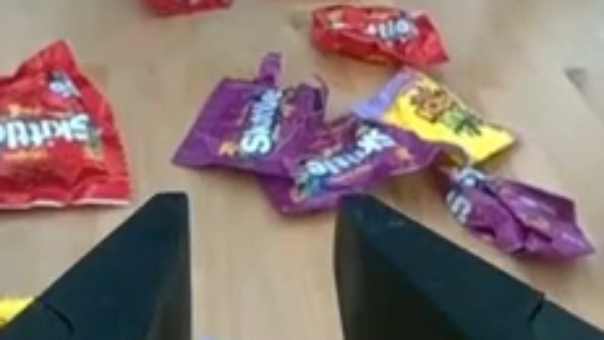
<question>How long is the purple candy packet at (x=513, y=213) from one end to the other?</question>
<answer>Approximately 2.6 in</answer>
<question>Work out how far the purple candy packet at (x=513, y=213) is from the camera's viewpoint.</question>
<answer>Approximately 15.1 in</answer>
